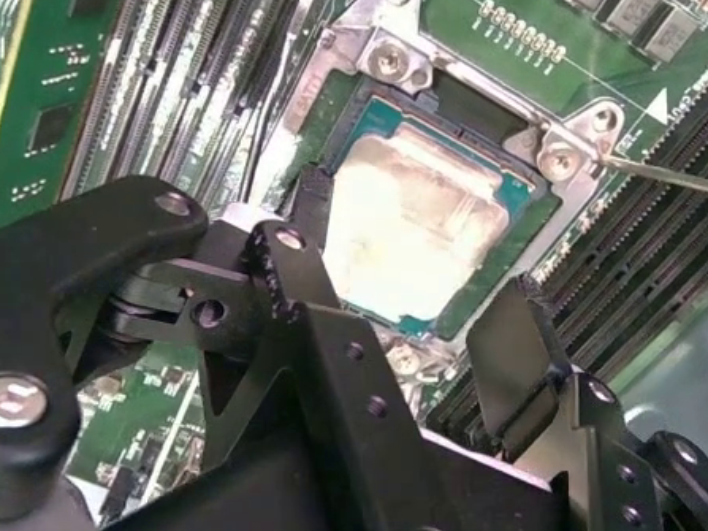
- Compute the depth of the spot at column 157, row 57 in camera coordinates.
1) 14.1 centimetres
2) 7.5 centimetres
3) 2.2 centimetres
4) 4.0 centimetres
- 1) 14.1 centimetres
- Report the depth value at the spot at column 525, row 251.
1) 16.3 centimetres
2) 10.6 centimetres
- 1) 16.3 centimetres
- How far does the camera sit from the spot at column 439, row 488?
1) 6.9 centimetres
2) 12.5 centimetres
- 1) 6.9 centimetres
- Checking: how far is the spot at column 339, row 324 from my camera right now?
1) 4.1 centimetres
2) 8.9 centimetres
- 2) 8.9 centimetres
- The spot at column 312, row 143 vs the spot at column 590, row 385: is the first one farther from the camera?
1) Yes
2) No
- 1) Yes
